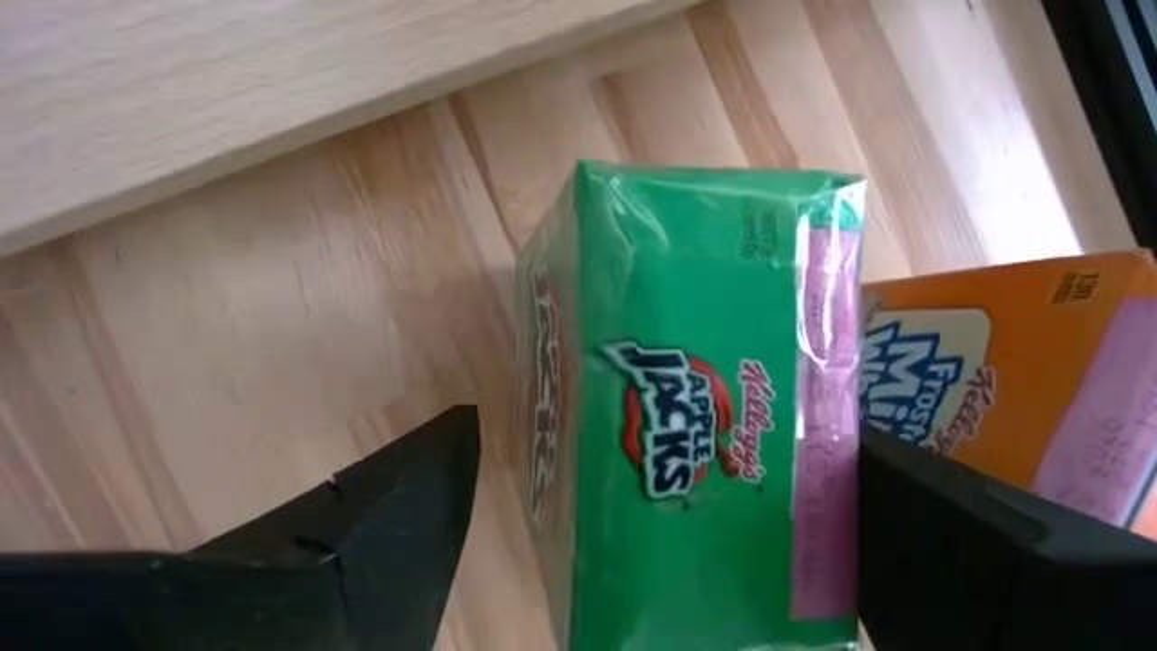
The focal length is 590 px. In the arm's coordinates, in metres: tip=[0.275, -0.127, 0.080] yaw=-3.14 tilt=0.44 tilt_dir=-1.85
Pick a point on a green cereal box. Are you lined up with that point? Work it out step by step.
Green cereal box: at (696, 451)
Going straight down, the gripper lands at: (645, 428)
Gap right in the picture: about -0.001 m
Gap up in the picture: about 0.001 m
Picture right, in the arm's axes = (cos(yaw), sin(yaw)) = (cos(-3.14), sin(-3.14)) = (-1.000, -0.002)
Picture up, in the arm's axes = (-sin(yaw), cos(yaw)) = (0.002, -1.000)
Move = gap right * picture right + gap up * picture up = -0.001 * (-1.000, -0.002) + 0.001 * (0.002, -1.000) = (0.001, -0.001) m
Goal = tip + move = (0.275, -0.127) + (0.001, -0.001) = (0.276, -0.128) m
Distance to move = sqrt(0.001^2 + (-0.001)^2) = 0.001 m
Lined up (within 0.02 m)? 0.001 < 0.02, so yes
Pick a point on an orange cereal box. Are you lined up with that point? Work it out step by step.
Orange cereal box: at (1013, 398)
Going straight down, the gripper lands at: (645, 428)
Gap right in the picture: about 0.059 m
Gap up in the picture: about 0.007 m
Picture right, in the arm's axes = (cos(yaw), sin(yaw)) = (cos(-3.14), sin(-3.14)) = (-1.000, -0.002)
Picture up, in the arm's axes = (-sin(yaw), cos(yaw)) = (0.002, -1.000)
Move = gap right * picture right + gap up * picture up = 0.059 * (-1.000, -0.002) + 0.007 * (0.002, -1.000) = (-0.059, -0.007) m
Goal = tip + move = (0.275, -0.127) + (-0.059, -0.007) = (0.216, -0.134) m
Distance to move = sqrt((-0.059)^2 + (-0.007)^2) = 0.059 m
Lined up (within 0.02 m)? 0.059 >= 0.02, so no
